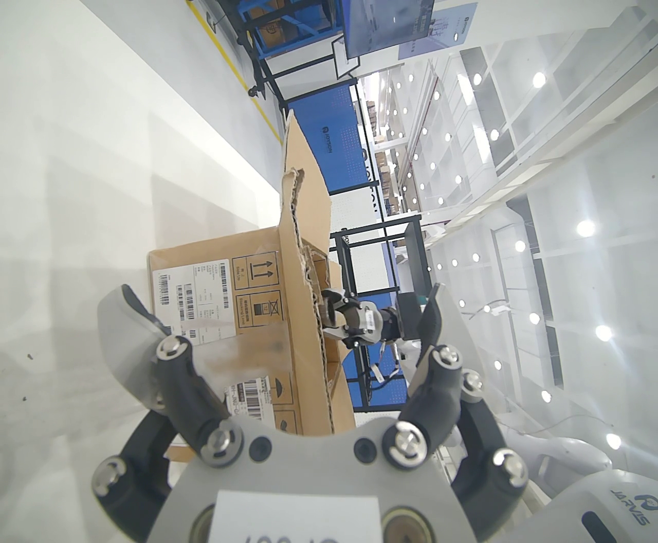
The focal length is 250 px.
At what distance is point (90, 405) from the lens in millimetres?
185

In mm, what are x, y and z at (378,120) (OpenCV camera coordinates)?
(1267, -3076, 4780)

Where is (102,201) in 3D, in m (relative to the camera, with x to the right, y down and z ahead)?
(-0.205, -0.071, 0.227)

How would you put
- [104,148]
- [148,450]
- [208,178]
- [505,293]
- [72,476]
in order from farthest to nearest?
[505,293] → [208,178] → [104,148] → [72,476] → [148,450]

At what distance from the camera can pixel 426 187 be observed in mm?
5104

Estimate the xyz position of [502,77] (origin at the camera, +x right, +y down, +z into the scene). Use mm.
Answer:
(2923, -3080, 3535)

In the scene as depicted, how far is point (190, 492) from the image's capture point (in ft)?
0.171

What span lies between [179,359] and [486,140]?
566.5 cm

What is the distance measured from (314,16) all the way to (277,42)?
50.3 centimetres

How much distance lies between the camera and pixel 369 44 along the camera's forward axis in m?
2.331

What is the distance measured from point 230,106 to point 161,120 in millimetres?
2076

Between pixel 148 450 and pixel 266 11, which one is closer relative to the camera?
pixel 148 450

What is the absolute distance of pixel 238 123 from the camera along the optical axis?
82.93 inches

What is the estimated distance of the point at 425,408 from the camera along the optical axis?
6.9 cm

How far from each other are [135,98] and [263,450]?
0.397 m

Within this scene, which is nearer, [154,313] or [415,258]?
[154,313]

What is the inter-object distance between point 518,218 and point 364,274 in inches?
131.25

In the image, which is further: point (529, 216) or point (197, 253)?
point (529, 216)

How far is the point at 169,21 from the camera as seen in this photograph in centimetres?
130.9

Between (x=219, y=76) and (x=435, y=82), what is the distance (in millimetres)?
3976

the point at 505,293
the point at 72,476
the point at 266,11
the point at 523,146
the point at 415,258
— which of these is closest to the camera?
the point at 72,476

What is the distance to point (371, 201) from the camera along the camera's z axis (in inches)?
126.44

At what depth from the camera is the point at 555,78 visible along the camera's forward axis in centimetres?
296.9
